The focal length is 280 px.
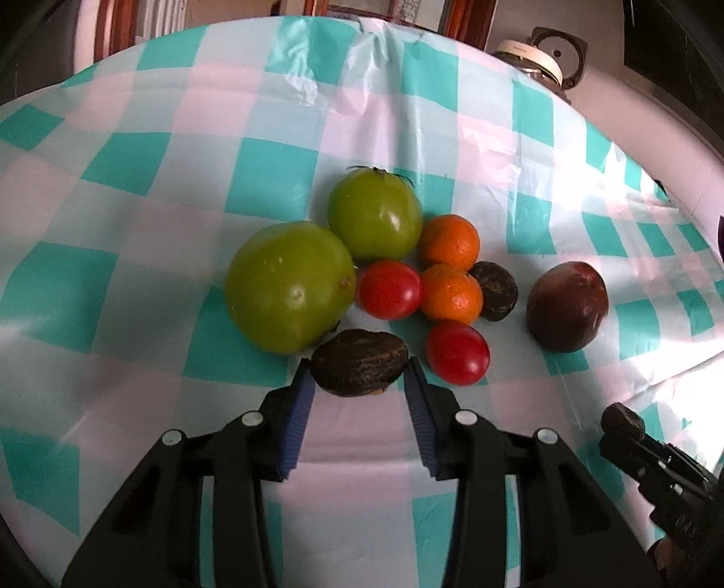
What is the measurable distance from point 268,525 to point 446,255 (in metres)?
0.17

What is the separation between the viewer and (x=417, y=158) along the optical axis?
0.18m

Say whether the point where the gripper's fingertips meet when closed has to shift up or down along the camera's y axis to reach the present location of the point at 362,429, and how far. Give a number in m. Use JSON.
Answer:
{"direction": "down", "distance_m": 0.026}

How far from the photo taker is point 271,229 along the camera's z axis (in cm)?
11.5

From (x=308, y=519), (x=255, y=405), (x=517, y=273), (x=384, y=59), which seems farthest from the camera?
(x=517, y=273)

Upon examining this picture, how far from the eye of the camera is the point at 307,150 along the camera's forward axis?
0.568 ft

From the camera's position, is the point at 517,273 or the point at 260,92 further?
the point at 517,273

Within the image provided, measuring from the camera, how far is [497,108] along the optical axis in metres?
0.17

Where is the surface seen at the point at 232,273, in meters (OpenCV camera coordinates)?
(-0.054, -0.010, 0.109)

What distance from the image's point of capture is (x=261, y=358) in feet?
0.44

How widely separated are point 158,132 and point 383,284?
0.19 m

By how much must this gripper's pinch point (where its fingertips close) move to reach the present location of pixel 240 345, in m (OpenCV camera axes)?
(-0.063, -0.010, 0.006)

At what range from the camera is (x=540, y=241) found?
216mm

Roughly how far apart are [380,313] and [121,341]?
140 mm

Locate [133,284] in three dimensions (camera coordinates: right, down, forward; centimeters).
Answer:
(-10.9, -0.7, 10.2)

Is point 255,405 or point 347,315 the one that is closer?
point 255,405

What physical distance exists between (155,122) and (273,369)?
0.19m

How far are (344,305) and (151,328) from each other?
0.10 meters

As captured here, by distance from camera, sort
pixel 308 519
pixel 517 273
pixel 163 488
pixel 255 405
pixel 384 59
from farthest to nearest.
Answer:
pixel 517 273
pixel 384 59
pixel 255 405
pixel 308 519
pixel 163 488

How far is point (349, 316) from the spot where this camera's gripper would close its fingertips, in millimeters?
40

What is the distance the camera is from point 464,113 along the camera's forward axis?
0.565 feet

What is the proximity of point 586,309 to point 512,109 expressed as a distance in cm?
17.6

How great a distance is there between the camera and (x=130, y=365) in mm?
103

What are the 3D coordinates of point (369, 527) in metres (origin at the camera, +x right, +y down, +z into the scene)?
(0.004, 0.097, 0.089)

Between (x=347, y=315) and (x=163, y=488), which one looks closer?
(x=163, y=488)

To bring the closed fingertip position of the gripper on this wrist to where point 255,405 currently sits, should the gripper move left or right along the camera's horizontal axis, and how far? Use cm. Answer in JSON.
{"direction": "left", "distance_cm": 4.9}

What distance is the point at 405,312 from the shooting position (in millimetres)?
146
